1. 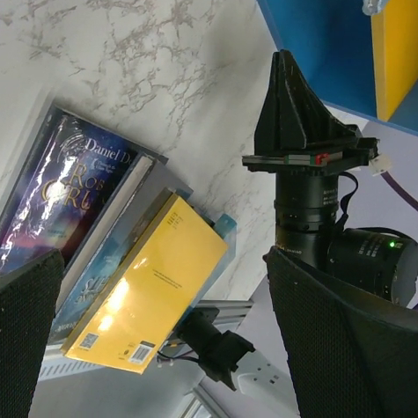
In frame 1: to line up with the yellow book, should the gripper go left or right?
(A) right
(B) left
B
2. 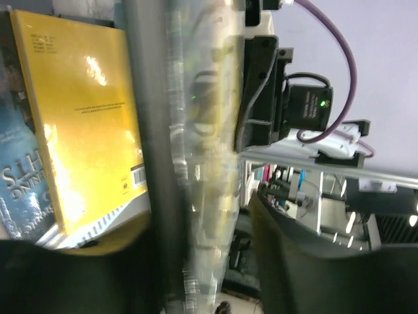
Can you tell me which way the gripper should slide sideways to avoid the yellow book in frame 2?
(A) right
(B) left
A
